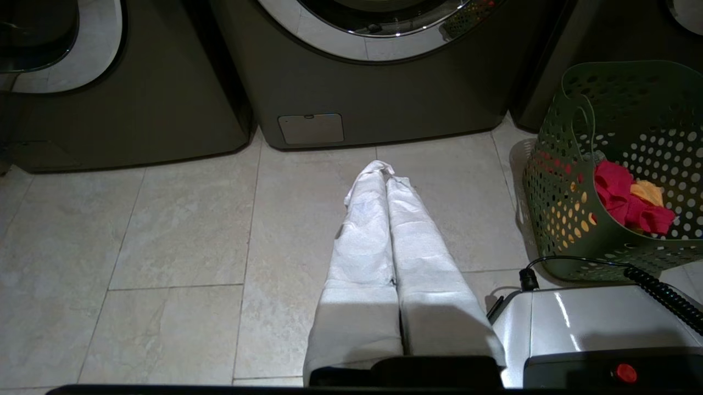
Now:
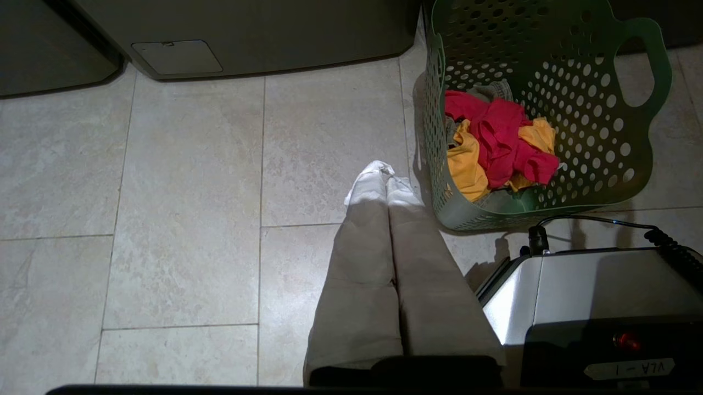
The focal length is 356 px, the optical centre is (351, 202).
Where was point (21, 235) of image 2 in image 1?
[155, 284]
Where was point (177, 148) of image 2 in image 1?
[301, 206]
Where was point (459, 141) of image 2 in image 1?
[574, 192]
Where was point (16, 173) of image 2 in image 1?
[152, 228]
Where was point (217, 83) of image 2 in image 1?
[334, 152]
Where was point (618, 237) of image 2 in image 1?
out of view
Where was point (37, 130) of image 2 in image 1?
[174, 191]
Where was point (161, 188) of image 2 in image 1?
[288, 241]
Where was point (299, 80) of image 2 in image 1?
[406, 150]
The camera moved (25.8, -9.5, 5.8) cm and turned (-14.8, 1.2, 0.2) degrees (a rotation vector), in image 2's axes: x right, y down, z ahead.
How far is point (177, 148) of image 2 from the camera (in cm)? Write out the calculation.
Match in image 1: (301, 206)
Lens distortion: small
With the camera's turn undone = (301, 206) rotated by (14.8, -1.2, -0.2) degrees = (291, 112)
Disparity in x = 291 - 177 = 114 px
Pixels from centre = 291 - 351 = -60 px
Depth = (focal length × move right - pixels from centre × move ahead) / disparity = (356 × 25.8 - (-60) × 5.8) / 114 = (9184.8 - (-348)) / 114 = 9532.8 / 114 = 83.6 cm
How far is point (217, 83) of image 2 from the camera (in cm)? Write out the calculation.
Match in image 1: (334, 152)
Lens distortion: small
With the camera's turn undone = (334, 152) rotated by (14.8, -1.2, -0.2) degrees = (325, 52)
Disparity in x = 325 - 217 = 108 px
Pixels from centre = 325 - 351 = -26 px
Depth = (focal length × move right - pixels from centre × move ahead) / disparity = (356 × 25.8 - (-26) × 5.8) / 108 = (9184.8 - (-150.8)) / 108 = 9335.6 / 108 = 86.4 cm
